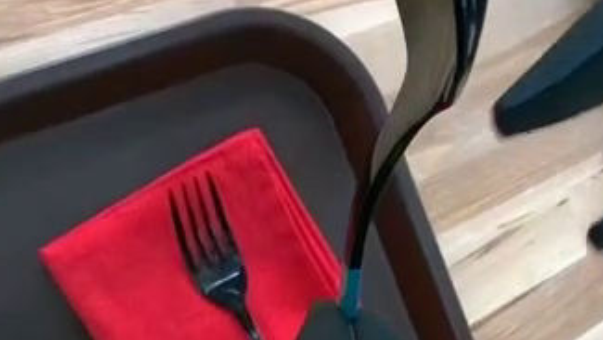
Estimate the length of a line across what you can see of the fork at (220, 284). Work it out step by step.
Real size ~ 2.3 cm
Edges: (201, 291), (246, 275)
Size in the image = sqrt((246 - 201)**2 + (291 - 275)**2) = 48 px
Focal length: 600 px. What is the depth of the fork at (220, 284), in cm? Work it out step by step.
Depth = focal length * real size / size in the image = 600 * 2.3 / 48 = 28.8 cm
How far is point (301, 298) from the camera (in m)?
0.30
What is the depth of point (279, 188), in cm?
29.3
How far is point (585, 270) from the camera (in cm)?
37.8
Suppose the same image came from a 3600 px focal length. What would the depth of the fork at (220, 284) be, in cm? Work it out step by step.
Depth = focal length * real size / size in the image = 3600 * 2.3 / 48 = 172.5 cm
